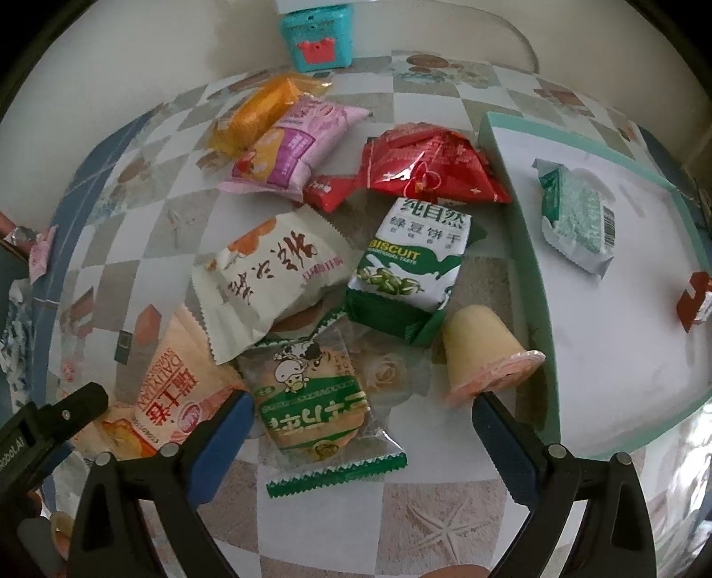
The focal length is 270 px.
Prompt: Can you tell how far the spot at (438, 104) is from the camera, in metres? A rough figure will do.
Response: Around 0.19 m.

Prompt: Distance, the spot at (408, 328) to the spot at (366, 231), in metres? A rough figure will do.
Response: About 0.07 m apart.

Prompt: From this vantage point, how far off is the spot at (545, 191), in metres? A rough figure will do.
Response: The camera is 0.14 m from the spot at (545, 191).

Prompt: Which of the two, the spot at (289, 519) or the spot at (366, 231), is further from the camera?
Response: The spot at (366, 231) is further away.

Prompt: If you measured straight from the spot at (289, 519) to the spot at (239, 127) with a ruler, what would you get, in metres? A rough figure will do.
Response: Close to 0.26 m.

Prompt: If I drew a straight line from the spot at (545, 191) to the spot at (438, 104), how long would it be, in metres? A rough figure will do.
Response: About 0.13 m, straight-line.

